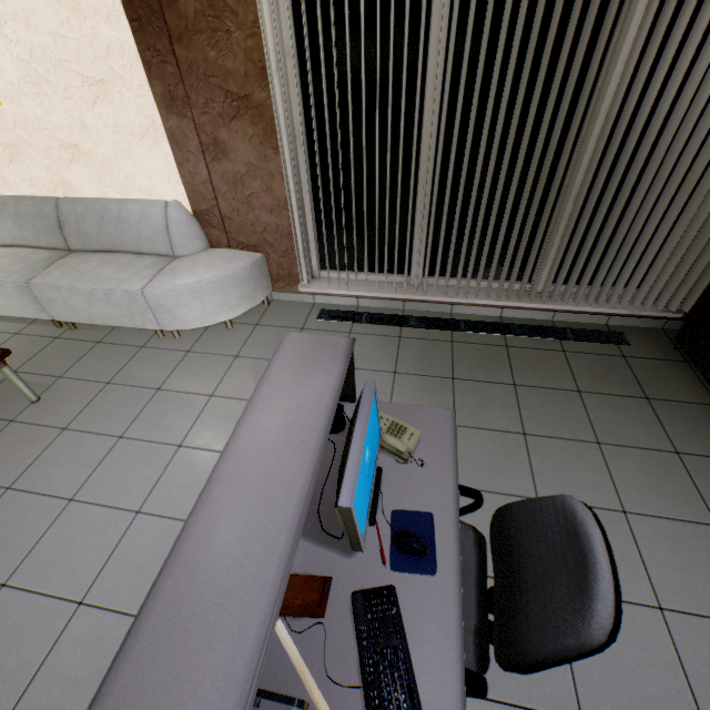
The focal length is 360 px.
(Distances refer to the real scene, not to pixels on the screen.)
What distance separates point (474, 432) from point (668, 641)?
1.38 metres

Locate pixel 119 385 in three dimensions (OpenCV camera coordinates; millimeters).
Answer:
(-2084, 270, 3139)

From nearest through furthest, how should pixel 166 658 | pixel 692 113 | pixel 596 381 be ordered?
pixel 166 658 < pixel 692 113 < pixel 596 381

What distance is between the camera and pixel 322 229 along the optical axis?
3.63 metres

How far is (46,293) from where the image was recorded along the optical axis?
339cm

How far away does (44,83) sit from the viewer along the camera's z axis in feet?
9.88

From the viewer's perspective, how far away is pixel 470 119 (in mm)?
2561

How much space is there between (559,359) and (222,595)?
321 centimetres

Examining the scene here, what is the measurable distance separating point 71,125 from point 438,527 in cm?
438

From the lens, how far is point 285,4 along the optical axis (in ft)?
8.25

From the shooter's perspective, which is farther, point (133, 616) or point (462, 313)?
point (462, 313)

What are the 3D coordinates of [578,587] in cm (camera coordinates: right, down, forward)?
(63, 65, 100)

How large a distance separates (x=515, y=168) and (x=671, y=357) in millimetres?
2174

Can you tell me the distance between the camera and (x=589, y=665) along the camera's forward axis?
1663 millimetres

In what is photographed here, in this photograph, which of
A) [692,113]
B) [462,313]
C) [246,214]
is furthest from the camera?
[462,313]

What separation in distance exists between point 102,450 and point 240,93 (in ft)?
9.66

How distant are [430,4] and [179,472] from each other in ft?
12.0

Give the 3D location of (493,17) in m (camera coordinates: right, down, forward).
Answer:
(0.93, -2.29, 2.40)

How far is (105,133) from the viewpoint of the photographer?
3.20 metres

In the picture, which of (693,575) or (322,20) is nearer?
(693,575)

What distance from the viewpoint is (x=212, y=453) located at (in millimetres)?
2590

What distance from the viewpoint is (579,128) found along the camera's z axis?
2713 millimetres
